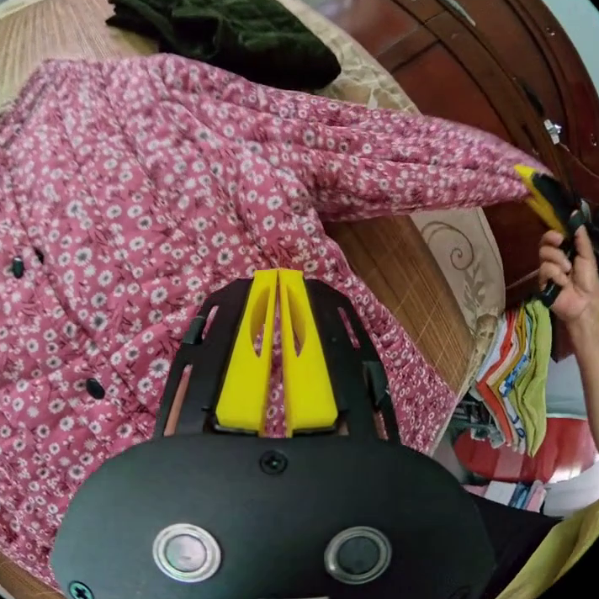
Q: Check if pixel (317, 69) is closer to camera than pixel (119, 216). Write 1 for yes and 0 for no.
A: 0
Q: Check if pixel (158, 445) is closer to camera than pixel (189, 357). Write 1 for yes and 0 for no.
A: 1
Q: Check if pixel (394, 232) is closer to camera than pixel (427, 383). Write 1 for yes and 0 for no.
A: 0
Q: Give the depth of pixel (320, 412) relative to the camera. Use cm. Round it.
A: 7 centimeters.
